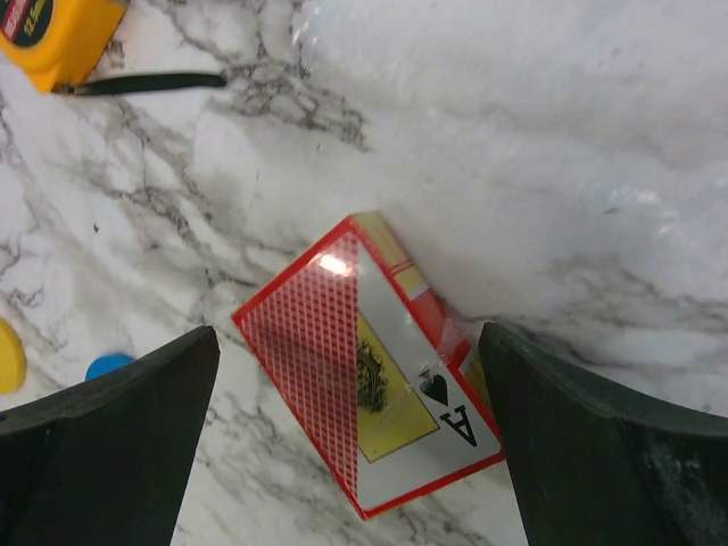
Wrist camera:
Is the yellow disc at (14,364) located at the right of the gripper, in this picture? No
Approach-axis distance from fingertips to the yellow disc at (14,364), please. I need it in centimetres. Estimated 5 centimetres.
